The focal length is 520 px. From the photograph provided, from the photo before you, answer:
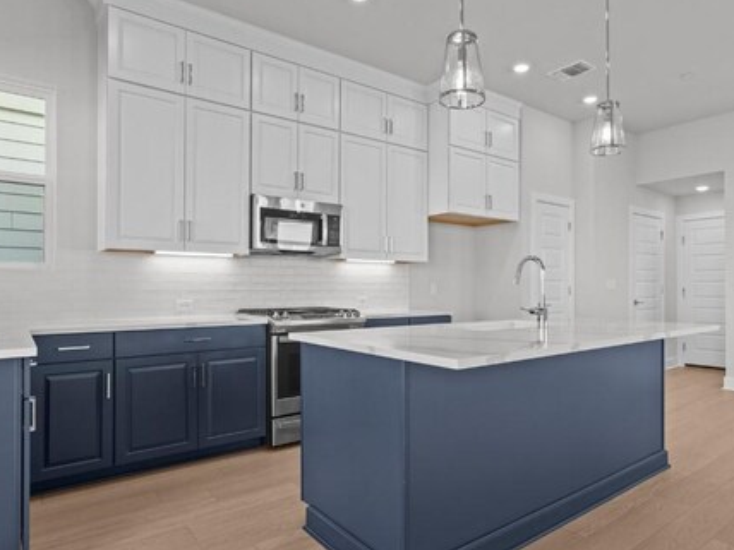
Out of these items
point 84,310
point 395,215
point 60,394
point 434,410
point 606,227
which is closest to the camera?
point 434,410

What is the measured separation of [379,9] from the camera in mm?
3658

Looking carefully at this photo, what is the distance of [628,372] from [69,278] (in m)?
3.48

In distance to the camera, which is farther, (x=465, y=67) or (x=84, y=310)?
(x=84, y=310)

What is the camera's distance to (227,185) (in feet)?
12.6

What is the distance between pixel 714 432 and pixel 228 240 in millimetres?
3929

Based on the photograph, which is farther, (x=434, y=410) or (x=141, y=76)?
(x=141, y=76)

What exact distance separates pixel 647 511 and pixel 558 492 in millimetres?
531

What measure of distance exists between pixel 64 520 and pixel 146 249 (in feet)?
5.31

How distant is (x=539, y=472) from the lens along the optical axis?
227cm

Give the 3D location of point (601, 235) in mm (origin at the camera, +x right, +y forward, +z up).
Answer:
(2735, 5829, 458)

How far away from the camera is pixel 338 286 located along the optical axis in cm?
472

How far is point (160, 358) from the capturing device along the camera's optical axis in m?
3.32

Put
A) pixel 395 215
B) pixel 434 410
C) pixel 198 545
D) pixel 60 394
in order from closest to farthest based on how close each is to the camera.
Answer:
1. pixel 434 410
2. pixel 198 545
3. pixel 60 394
4. pixel 395 215

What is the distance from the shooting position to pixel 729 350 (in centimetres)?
531

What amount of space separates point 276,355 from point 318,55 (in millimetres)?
2383

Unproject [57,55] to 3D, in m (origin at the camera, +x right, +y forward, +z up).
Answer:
(-1.96, 3.58, 1.40)

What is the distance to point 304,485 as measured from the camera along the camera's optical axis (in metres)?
2.48

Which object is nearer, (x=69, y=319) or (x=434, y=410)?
(x=434, y=410)

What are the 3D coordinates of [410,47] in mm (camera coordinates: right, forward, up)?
(364, 4173, 1813)

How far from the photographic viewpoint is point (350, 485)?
2141 mm

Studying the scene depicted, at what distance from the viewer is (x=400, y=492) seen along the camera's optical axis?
1848 millimetres

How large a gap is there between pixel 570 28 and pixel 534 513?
3373mm
